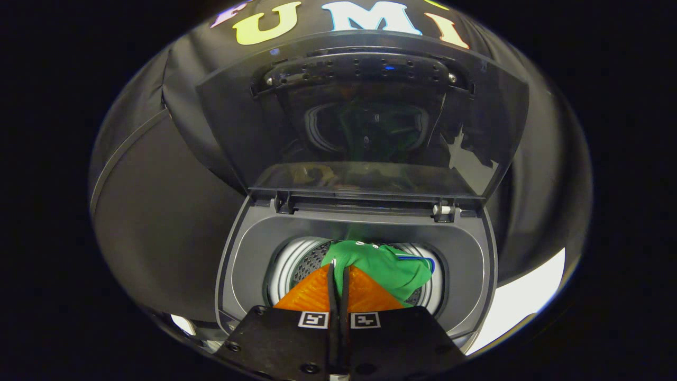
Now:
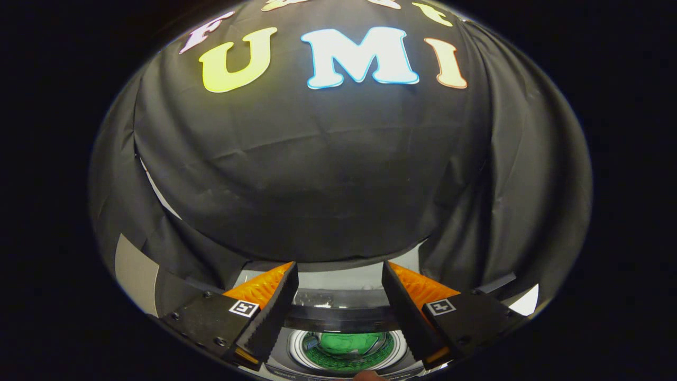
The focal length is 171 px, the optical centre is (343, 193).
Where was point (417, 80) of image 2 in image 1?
[420, 34]
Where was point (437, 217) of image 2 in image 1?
hidden
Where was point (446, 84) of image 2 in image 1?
[449, 43]
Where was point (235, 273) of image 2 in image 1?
hidden
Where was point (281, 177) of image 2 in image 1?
hidden
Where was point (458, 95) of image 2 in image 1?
[459, 50]
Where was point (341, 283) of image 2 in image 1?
hidden
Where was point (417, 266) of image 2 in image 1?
hidden
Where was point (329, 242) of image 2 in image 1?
hidden
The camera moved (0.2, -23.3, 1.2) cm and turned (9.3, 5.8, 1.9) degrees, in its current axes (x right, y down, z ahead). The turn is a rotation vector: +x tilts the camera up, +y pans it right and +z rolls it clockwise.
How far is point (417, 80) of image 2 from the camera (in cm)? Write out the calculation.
Match in image 1: (420, 34)
Lens distortion: too large to triangulate
Depth by eye ≈ 39.9 cm
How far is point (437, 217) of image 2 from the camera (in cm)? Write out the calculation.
Match in image 1: hidden, so can't triangulate
Depth by eye ≈ 88.0 cm
